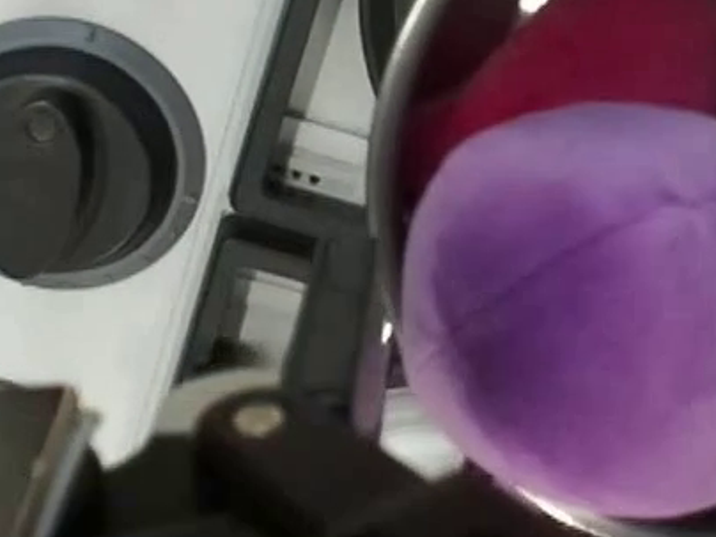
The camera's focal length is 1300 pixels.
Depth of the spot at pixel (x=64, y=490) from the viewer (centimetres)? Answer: 10.9 centimetres or so.
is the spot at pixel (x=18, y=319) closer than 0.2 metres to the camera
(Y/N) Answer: N.
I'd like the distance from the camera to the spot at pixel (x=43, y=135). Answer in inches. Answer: 10.0 inches.
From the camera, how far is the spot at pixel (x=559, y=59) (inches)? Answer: It's about 7.3 inches away.
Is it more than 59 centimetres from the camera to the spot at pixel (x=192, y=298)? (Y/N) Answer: N.
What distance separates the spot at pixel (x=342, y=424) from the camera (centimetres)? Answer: About 11.4 centimetres from the camera.
